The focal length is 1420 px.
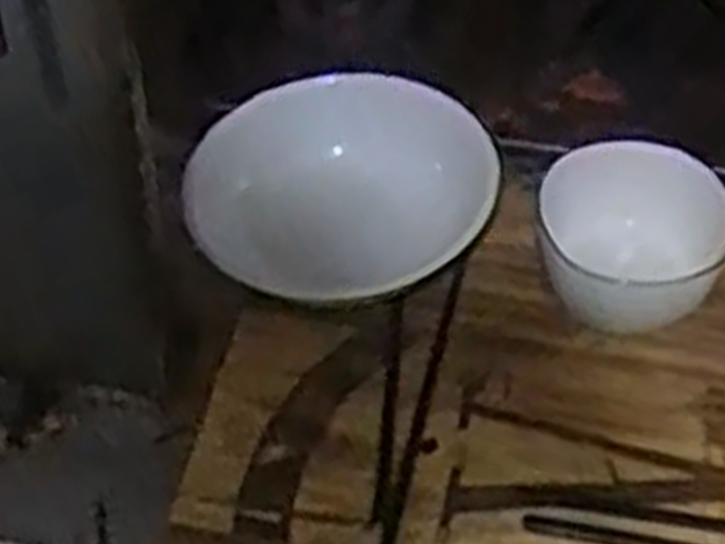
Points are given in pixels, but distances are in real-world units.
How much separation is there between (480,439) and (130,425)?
18.5cm

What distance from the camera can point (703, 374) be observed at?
74.8 cm

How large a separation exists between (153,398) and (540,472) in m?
0.207

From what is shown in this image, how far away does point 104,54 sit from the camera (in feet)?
1.933

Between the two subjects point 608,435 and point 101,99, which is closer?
point 101,99

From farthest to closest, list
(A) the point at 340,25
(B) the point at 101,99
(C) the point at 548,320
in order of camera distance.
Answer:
(A) the point at 340,25 → (C) the point at 548,320 → (B) the point at 101,99

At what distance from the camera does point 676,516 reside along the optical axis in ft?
2.270

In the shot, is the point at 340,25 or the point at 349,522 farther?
the point at 340,25

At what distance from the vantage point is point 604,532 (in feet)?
2.250

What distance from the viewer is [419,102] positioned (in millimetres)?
795

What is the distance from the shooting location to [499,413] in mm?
737

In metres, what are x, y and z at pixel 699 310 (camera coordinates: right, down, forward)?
(0.179, 0.020, 0.761)

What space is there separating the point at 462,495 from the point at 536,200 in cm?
17.6

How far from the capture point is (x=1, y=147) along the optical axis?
2.242ft

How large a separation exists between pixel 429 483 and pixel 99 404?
0.184 meters

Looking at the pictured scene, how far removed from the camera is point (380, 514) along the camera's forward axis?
693 mm

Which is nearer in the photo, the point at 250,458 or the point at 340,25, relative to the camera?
the point at 250,458

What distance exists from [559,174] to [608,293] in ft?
0.229

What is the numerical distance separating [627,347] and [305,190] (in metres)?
0.193

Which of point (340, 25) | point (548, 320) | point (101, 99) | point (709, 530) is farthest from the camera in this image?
point (340, 25)

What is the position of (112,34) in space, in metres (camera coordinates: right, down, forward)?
(-0.102, -0.097, 0.574)

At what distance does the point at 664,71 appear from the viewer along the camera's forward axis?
37.13 inches

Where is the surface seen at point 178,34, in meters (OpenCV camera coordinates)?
(-0.123, -0.159, 0.936)
